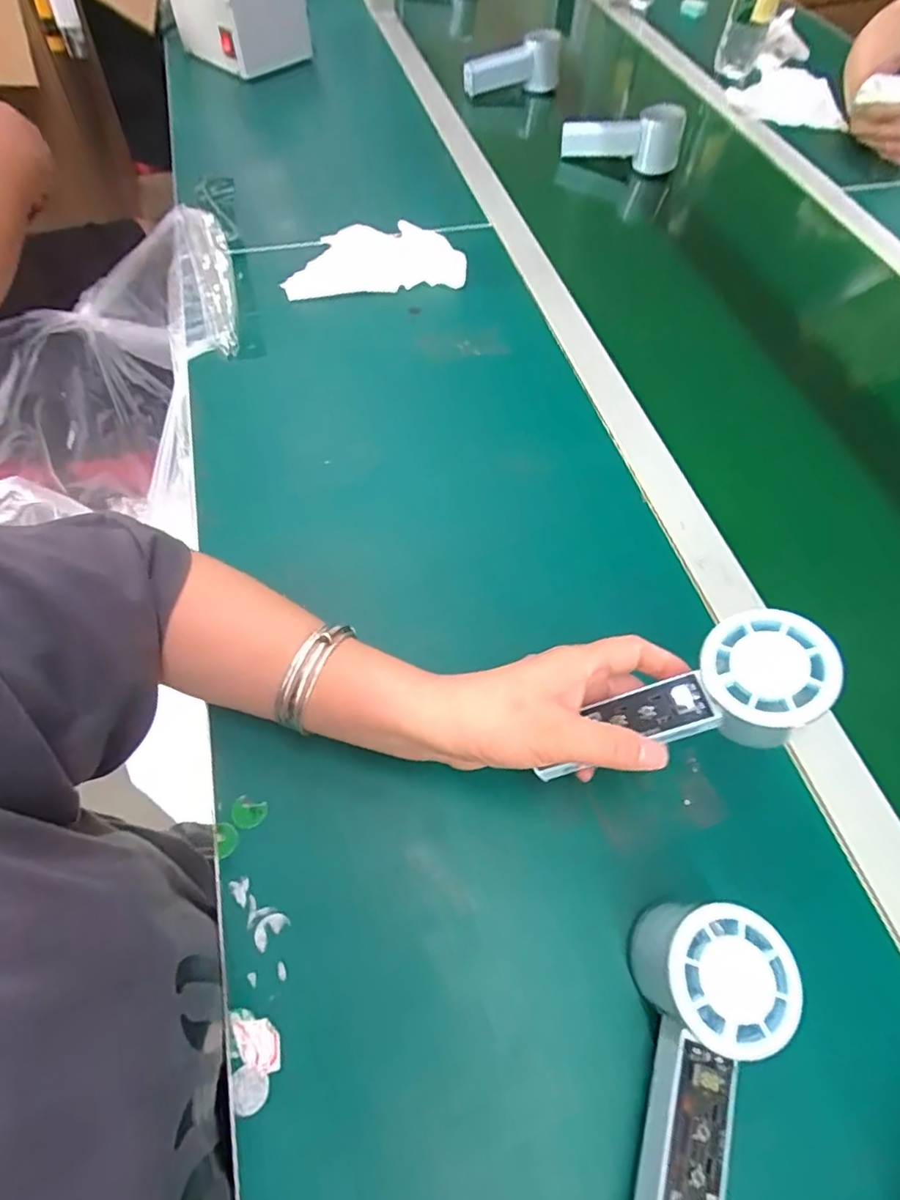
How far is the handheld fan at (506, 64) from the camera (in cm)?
87.9
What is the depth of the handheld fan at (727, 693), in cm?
30.6
